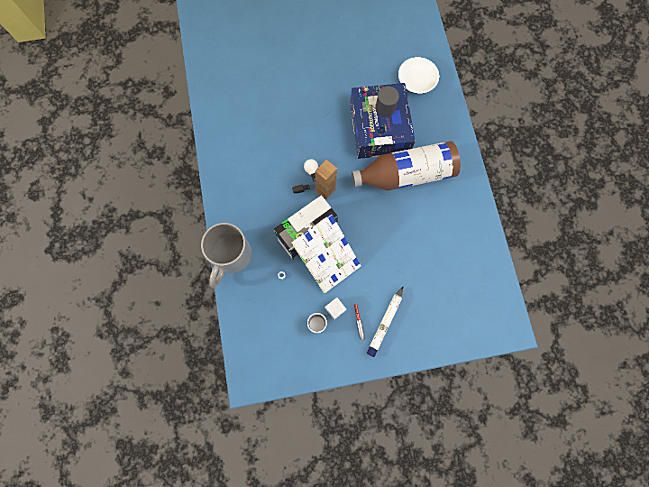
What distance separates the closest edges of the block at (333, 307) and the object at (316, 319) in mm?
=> Roughly 13 mm
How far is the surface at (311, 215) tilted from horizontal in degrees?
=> Roughly 0°
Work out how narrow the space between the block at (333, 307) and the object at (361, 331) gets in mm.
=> Roughly 16 mm
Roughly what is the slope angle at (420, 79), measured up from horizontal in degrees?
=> Roughly 0°
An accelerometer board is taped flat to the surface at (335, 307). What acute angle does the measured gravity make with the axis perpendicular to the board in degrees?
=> Roughly 0°
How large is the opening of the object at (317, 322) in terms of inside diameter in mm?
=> Roughly 31 mm
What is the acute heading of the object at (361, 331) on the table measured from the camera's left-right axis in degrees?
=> Roughly 80°
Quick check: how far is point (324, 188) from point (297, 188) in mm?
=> Roughly 77 mm
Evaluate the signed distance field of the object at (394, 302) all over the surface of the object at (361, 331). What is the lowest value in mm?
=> Roughly 14 mm
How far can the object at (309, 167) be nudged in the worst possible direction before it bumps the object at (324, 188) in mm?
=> Roughly 9 mm
